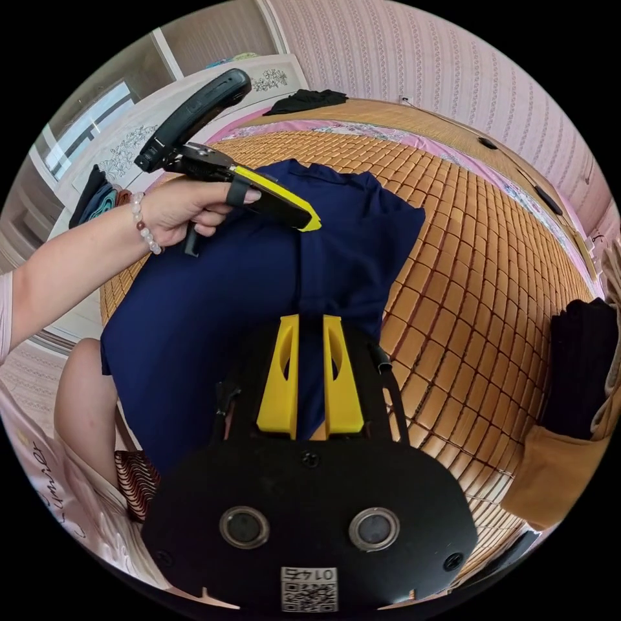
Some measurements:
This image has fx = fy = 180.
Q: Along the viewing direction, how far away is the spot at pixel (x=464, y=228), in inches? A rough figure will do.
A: 7
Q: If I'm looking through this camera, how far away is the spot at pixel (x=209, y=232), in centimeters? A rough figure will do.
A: 17
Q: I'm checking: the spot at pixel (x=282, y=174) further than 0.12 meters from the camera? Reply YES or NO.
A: YES
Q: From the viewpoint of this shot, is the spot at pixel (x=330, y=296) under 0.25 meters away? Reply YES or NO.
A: YES
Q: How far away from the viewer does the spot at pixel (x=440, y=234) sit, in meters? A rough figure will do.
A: 0.19
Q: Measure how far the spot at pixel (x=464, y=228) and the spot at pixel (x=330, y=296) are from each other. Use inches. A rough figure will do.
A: 9
